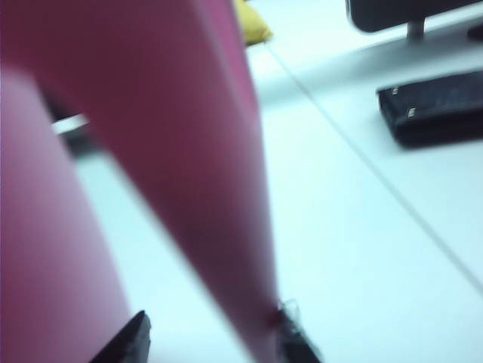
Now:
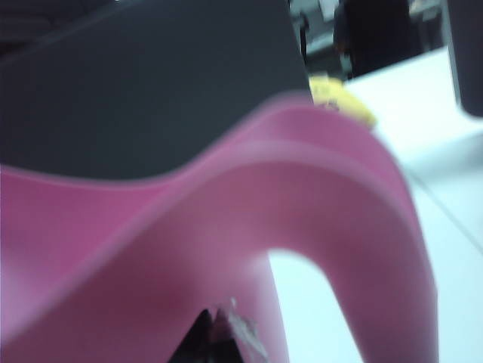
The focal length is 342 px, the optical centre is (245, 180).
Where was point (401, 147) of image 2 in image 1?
[294, 58]
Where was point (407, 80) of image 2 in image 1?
out of view
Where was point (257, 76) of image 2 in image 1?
out of view
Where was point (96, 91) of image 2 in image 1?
out of view
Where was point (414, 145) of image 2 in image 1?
[307, 56]
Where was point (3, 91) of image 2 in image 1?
out of view
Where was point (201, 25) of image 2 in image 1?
out of view
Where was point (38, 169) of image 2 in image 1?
out of view
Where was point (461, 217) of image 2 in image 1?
[341, 122]
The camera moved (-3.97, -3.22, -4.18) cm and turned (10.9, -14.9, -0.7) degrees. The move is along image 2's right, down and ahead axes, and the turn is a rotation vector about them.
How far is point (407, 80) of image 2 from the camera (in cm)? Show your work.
In image 1: out of view, so can't triangulate
Depth by eye ≈ 93.8 cm
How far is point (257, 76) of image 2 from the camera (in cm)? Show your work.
In image 1: out of view, so can't triangulate
Depth by eye ≈ 50.0 cm
